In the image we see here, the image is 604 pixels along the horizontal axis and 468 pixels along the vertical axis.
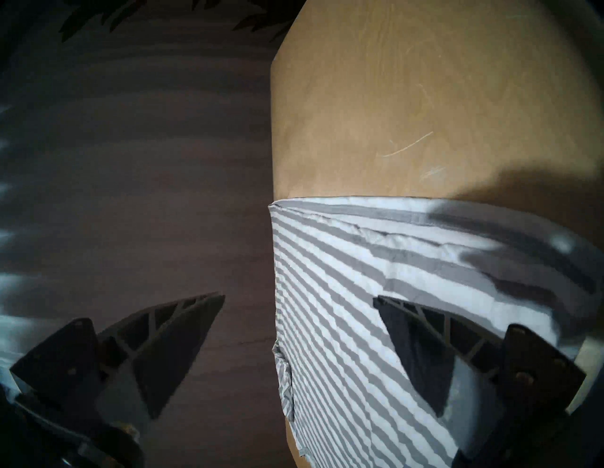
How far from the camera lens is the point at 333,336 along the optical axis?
324 millimetres

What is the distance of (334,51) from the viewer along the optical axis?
0.26 meters

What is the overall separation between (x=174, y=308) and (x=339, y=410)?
35.9cm

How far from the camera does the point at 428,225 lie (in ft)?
0.54

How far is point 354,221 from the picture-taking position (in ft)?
0.84

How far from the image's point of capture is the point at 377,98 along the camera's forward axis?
20.5cm

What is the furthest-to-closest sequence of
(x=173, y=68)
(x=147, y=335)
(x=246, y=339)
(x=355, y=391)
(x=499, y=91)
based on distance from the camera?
1. (x=246, y=339)
2. (x=173, y=68)
3. (x=355, y=391)
4. (x=499, y=91)
5. (x=147, y=335)

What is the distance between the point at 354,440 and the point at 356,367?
0.13 metres

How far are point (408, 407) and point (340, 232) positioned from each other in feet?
0.65

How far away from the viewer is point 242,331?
3.860 feet

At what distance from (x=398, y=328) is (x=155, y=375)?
0.09 m

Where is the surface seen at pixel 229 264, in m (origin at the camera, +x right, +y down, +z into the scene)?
(-0.331, 0.155, 1.091)

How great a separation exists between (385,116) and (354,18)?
0.436 feet

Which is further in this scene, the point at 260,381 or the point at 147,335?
the point at 260,381

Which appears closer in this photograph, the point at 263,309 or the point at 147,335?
the point at 147,335

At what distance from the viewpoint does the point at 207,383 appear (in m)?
1.16

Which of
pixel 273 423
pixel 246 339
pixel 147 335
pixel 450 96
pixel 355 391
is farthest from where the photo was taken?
pixel 273 423

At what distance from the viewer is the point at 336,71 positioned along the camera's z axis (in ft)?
0.86

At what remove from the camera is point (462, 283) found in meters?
0.14

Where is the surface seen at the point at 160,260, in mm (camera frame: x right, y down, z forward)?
(-614, 126, 974)

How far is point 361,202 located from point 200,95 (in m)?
0.99

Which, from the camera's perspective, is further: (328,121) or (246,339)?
(246,339)

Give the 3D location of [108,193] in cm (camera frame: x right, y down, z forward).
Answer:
(-78.9, -16.0, 85.2)
